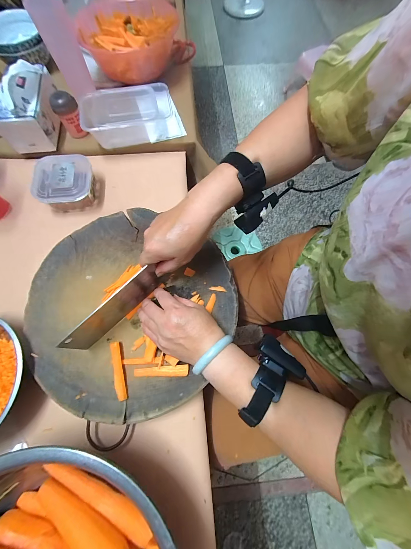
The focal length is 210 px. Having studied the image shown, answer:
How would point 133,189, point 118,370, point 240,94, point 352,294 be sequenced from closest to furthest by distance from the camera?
1. point 352,294
2. point 118,370
3. point 133,189
4. point 240,94

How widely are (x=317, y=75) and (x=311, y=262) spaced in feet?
0.838

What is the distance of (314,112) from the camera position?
243 mm

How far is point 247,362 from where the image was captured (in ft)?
0.917

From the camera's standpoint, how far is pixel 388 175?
0.587 ft

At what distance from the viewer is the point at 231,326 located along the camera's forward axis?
1.193 feet

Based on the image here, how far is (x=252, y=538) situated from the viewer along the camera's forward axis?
817 millimetres

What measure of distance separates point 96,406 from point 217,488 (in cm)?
85.6

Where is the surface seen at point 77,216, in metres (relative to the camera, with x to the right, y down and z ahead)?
(-0.279, -0.126, 0.468)

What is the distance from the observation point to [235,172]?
0.272m

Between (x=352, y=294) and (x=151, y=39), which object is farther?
(x=151, y=39)

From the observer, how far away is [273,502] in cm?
83.2

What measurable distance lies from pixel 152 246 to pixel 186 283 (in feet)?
0.399

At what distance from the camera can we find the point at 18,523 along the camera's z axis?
28.1 cm

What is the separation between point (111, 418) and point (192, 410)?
125 mm

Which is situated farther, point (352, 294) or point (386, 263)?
point (352, 294)

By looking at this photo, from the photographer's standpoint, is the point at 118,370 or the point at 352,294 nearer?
the point at 352,294

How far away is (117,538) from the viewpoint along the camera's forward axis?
262 mm

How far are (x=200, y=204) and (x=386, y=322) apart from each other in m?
0.230

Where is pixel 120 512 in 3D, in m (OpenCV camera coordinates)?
(-0.110, 0.310, 0.280)

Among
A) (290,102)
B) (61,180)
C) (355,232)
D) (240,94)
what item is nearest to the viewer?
(355,232)

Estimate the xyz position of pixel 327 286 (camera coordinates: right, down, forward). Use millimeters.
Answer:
(147, 14, 260)

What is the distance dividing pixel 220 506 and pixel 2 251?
3.736 ft
